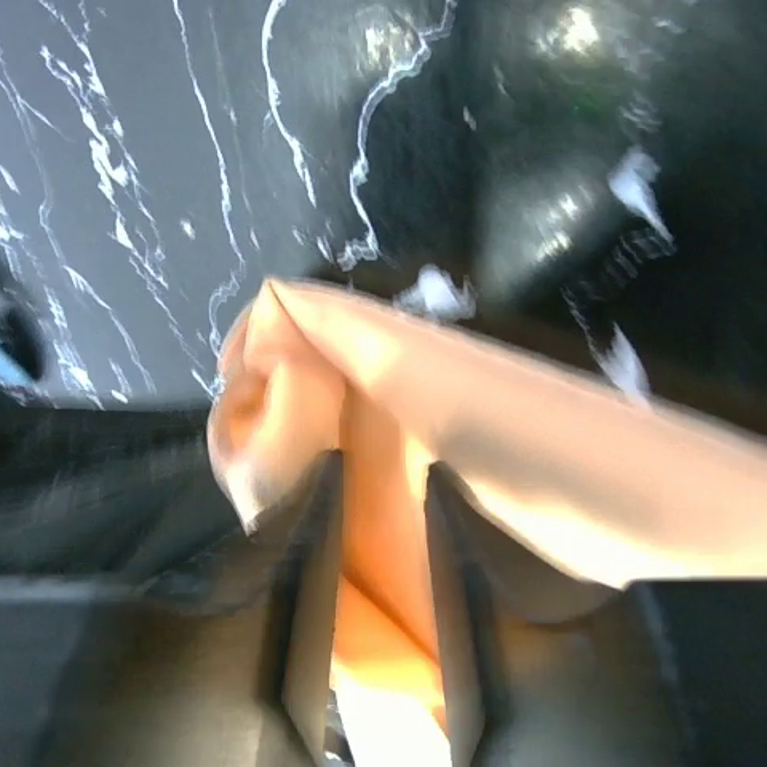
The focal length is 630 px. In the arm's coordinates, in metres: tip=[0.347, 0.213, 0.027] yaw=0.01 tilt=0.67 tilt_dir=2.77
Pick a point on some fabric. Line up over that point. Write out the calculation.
Fabric: pixel (627, 491)
Spot straight below the gripper: (397, 455)
Gap right in the picture ≈ 0.052 m
Gap up in the picture ≈ 0.012 m, ignoring height (the point only appears below the landing spot because of the viewpoint)
Picture right, in the arm's axes = (cos(yaw), sin(yaw)) = (cos(0.01), sin(0.01)) = (1.000, 0.010)
Picture up, in the arm's axes = (-sin(yaw), cos(yaw)) = (-0.010, 1.000)
Move = gap right × picture right + gap up × picture up = 0.052 × (1.000, 0.010) + 0.012 × (-0.010, 1.000) = (0.052, 0.013) m
New position = tip + move = (0.347, 0.213) + (0.052, 0.013) = (0.399, 0.226) m
Distance to move = √(0.052² + 0.013²) = 0.054 m
Lined up to begin with (within 0.02 m)? 0.054 ≥ 0.02, so no
